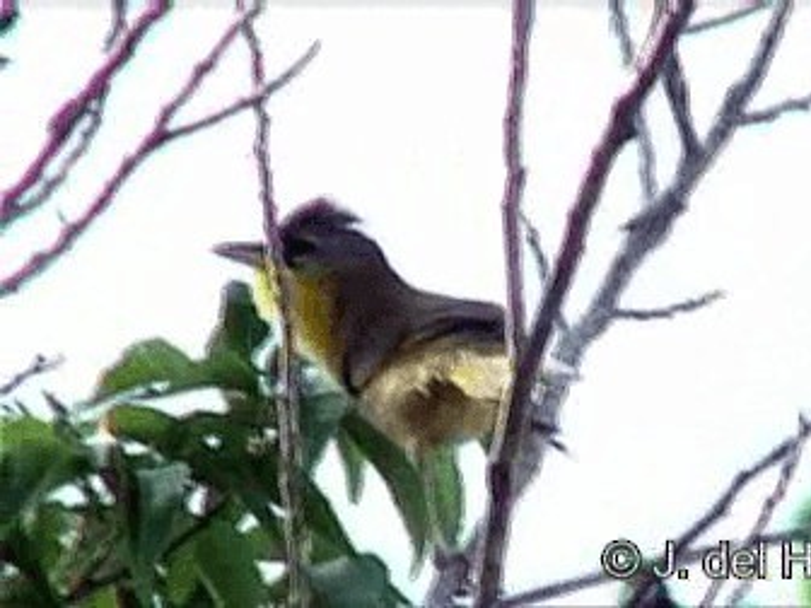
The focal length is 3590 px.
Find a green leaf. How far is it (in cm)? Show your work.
Pixel: (394, 478)
Edge pixels: (356, 411), (428, 539)
Size in pixels = sqrt((428 - 356)^2 + (539 - 411)^2) = 147 px
True size: about 3.0 cm
Distance = focal length * true size / size in pixels = 3590 * 3.0 / 147 = 73.3 cm
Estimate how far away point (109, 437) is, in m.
0.693
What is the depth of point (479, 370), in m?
0.931
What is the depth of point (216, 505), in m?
0.698
